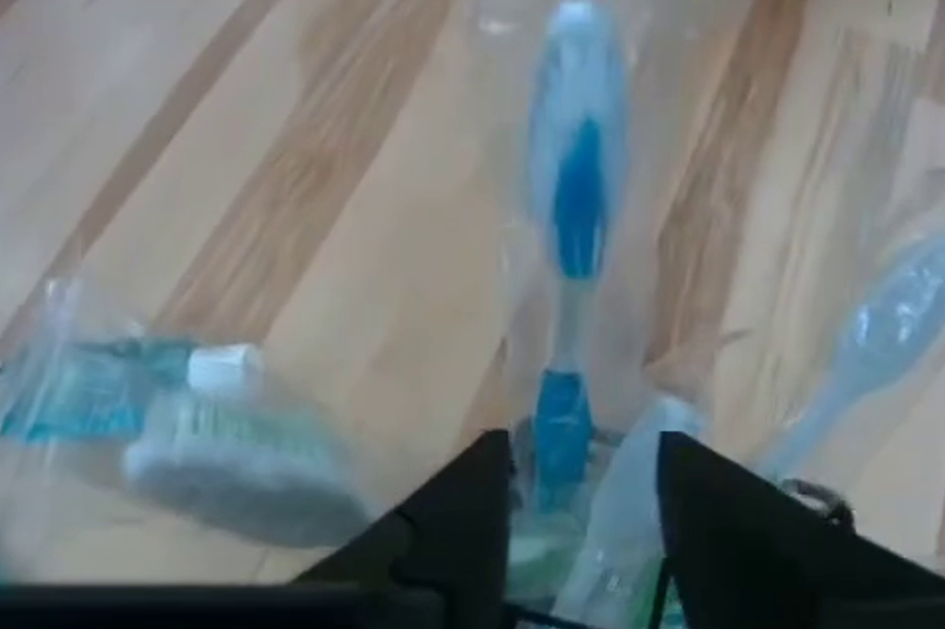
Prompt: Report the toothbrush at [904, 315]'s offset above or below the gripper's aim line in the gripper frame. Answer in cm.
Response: For the arm to point straight at the toothbrush at [904, 315], its up/down shift in the gripper's own frame is 2.4 centimetres down.

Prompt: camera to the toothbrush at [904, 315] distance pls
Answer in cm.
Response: 26.1 centimetres or so.

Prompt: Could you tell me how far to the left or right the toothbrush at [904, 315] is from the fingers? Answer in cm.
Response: Roughly 14.5 centimetres to the right for the toothbrush at [904, 315].

